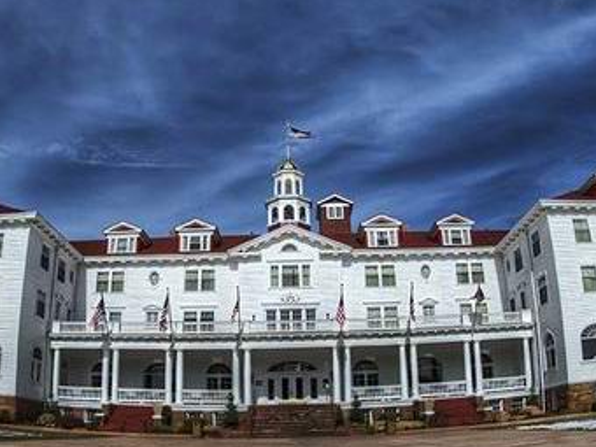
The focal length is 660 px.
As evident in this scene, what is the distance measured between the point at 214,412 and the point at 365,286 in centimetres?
1369

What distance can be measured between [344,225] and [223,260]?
1071cm

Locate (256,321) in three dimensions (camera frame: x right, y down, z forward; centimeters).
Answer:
(-257, 612, 4068)

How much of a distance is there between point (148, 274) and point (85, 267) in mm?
4803

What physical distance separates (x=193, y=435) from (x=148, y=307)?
14.5 meters

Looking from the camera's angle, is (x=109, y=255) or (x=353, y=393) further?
(x=109, y=255)

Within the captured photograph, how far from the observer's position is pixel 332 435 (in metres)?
32.1

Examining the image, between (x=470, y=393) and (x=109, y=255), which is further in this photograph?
(x=109, y=255)

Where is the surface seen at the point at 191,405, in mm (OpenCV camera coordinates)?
(-6219, 10695, 38129)

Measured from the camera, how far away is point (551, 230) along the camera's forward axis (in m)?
39.3

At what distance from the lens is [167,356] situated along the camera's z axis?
3883 centimetres

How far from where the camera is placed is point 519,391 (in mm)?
39606

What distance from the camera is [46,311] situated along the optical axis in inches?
1618

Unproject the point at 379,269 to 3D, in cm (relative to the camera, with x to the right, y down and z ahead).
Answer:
(558, 320, 4573)

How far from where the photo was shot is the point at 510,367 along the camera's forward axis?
42.7m

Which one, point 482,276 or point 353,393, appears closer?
point 353,393

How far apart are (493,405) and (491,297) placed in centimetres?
861

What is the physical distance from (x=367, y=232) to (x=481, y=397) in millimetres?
14042

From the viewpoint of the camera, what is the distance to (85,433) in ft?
99.0

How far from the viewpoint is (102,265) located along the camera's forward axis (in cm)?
4618

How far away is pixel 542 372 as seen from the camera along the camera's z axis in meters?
39.9
